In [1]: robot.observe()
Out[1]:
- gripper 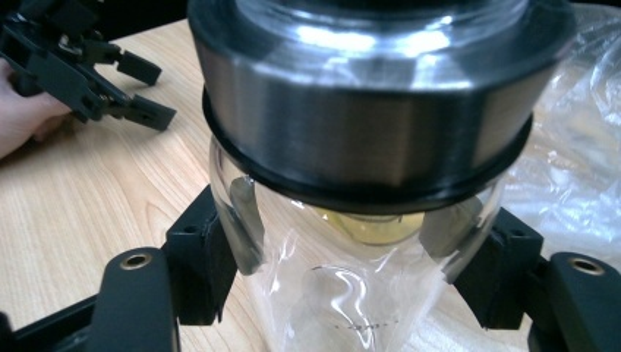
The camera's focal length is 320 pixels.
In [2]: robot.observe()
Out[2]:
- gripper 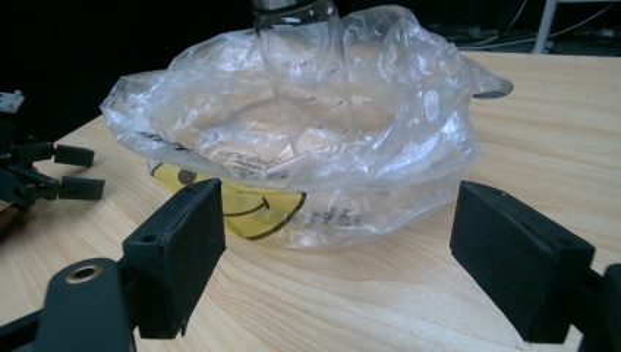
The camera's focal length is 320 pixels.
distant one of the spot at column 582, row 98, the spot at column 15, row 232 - the spot at column 15, row 232
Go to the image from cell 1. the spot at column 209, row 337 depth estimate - 18 centimetres
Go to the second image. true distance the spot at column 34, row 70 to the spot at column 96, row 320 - 94 centimetres
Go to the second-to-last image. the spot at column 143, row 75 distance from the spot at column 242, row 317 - 29 centimetres
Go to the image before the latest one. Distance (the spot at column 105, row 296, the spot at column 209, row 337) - 15 centimetres
